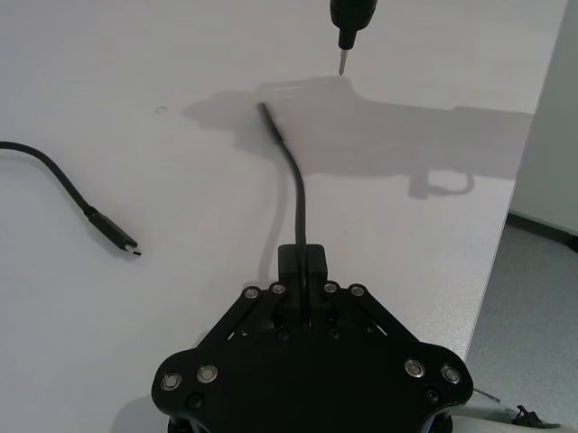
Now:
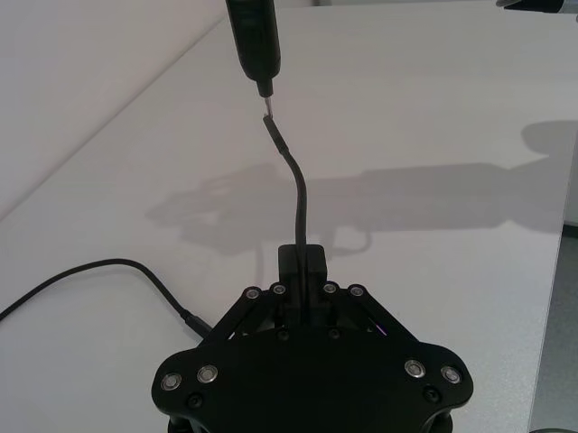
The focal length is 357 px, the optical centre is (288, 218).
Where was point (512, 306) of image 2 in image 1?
[466, 235]
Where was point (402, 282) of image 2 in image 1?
[356, 201]
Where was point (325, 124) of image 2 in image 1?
[292, 38]
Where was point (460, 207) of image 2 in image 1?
[425, 136]
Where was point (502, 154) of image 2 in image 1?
[473, 93]
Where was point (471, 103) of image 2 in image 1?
[449, 42]
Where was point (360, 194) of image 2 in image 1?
[322, 109]
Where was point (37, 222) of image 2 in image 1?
out of view
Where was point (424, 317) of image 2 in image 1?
[375, 237]
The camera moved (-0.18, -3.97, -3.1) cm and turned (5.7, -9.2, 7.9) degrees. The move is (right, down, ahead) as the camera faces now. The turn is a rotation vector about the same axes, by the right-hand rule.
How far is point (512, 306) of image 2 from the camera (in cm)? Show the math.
In image 1: (466, 235)
Lens distortion: small
Without the rotation = (466, 235) rotated by (-5.7, 9.2, -7.9) degrees = (549, 243)
Shift in y = 243 - 306 = -63 px
Pixels from centre = 243 - 218 = 25 px
Depth = (focal length * move down - pixels from centre * move ahead) / shift = (357 * (-3.97) - 25 * (-3.1)) / (-63) = (-1417.29 - (-77.5)) / (-63) = -1339.79 / (-63) = 21.3 cm
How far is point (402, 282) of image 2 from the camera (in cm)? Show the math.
In image 1: (356, 201)
Lens distortion: small
Without the rotation = (356, 201) rotated by (-5.7, 9.2, -7.9) degrees = (417, 223)
Shift in y = 223 - 282 = -59 px
Pixels from centre = 223 - 218 = 5 px
Depth = (focal length * move down - pixels from centre * move ahead) / shift = (357 * (-3.97) - 5 * (-3.1)) / (-59) = (-1417.29 - (-15.5)) / (-59) = -1401.79 / (-59) = 23.8 cm
